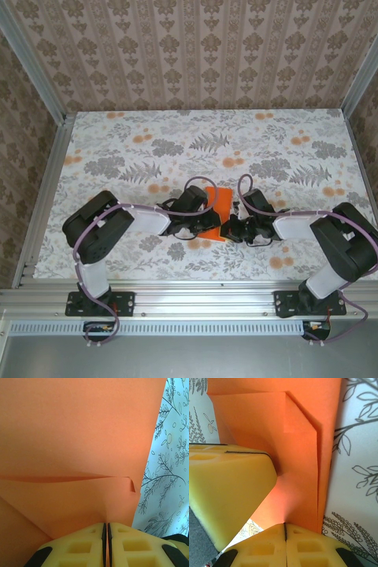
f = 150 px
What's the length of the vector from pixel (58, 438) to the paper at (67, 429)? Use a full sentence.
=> The actual distance between pixel (58, 438) and the paper at (67, 429) is close to 0.2 inches.
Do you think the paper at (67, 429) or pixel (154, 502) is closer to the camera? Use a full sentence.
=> Looking at the paper at (67, 429) and pixel (154, 502), what sits nearer the lens is the paper at (67, 429).
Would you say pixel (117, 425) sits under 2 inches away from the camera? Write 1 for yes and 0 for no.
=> 0
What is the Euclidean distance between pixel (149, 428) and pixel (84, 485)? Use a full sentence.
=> From pixel (149, 428) to pixel (84, 485) it is 2.6 inches.
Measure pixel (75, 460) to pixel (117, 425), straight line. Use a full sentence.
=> As the crow flies, pixel (75, 460) to pixel (117, 425) is 1.3 inches.
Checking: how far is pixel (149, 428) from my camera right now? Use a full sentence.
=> The z-distance from the camera to pixel (149, 428) is 4.2 inches.
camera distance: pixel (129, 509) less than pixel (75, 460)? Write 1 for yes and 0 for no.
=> 0
